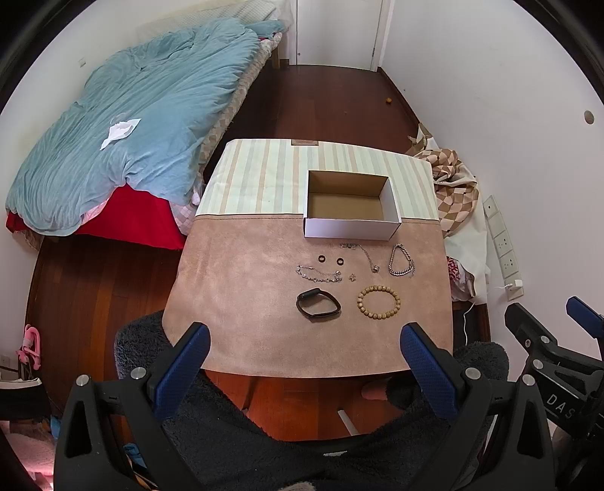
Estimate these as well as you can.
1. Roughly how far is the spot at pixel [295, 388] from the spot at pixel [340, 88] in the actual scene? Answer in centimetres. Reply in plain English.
Going straight from the spot at pixel [295, 388] to the spot at pixel [340, 88] covers 212.7cm.
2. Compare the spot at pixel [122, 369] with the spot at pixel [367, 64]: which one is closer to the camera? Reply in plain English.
Comparing how far the spot at pixel [122, 369] and the spot at pixel [367, 64] are from the camera, the nearer is the spot at pixel [122, 369].
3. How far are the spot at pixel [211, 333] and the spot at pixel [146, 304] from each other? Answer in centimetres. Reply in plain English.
A straight line from the spot at pixel [211, 333] to the spot at pixel [146, 304] would be 68.8cm long.
